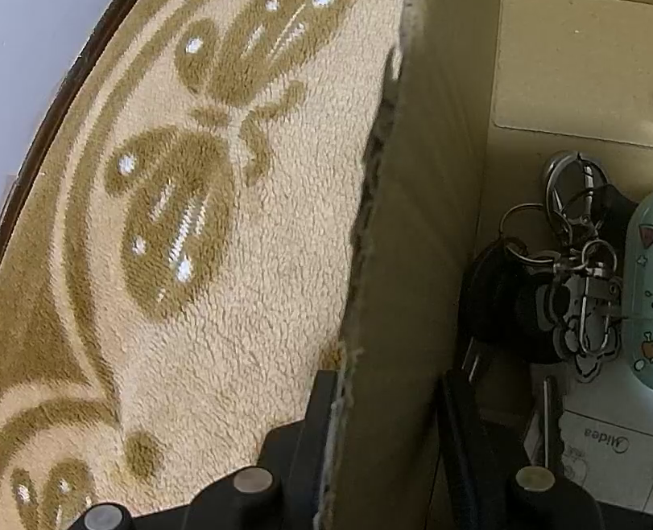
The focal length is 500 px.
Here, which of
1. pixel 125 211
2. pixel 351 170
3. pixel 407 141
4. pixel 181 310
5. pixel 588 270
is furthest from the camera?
pixel 125 211

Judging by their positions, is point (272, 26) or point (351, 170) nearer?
point (351, 170)

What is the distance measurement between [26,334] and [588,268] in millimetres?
301

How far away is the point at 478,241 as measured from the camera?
6.29 inches

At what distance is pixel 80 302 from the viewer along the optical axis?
0.816 ft

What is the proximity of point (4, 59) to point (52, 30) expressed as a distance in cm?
12.2

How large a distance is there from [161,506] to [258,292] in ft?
0.359

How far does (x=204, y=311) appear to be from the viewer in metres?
0.208

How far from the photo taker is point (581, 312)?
0.124 m

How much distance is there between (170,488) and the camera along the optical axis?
0.647 feet

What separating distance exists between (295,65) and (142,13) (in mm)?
161

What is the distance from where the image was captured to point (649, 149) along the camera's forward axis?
143 mm

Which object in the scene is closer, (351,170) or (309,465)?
(309,465)

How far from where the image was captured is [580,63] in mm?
157

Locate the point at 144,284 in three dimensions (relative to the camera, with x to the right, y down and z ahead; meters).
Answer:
(-0.088, 0.009, 0.228)

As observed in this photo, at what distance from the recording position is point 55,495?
23.0 centimetres

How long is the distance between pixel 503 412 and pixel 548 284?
4.5 centimetres

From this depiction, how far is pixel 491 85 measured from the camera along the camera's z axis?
163 mm

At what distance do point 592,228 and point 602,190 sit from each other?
0.015 metres

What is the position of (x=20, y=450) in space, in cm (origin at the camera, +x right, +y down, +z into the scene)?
(-19.4, 11.4, 25.1)

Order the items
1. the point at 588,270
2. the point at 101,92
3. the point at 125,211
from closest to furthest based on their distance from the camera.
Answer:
the point at 588,270 < the point at 125,211 < the point at 101,92

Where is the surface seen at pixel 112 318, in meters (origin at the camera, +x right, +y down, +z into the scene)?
(-0.109, 0.027, 0.234)

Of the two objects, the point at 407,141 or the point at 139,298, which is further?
the point at 139,298
